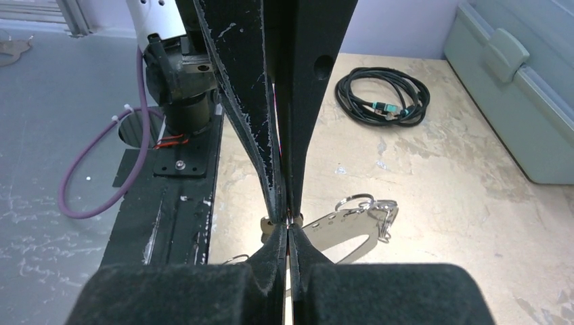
> The surface at [218, 65] is how far from the camera? [millimetres] Number only.
100
> I'd like the distance from the camera to the surface at [81, 34]. [millimetres] Number only.
579
> Report the depth value at the surface at [497, 181]. [millimetres] Number only.
461
> Report the depth value at the surface at [187, 170]. [millimetres] Number only.
399
> how far is it the surface at [124, 238] to the surface at [193, 183]
[millimetres] Number only.
105
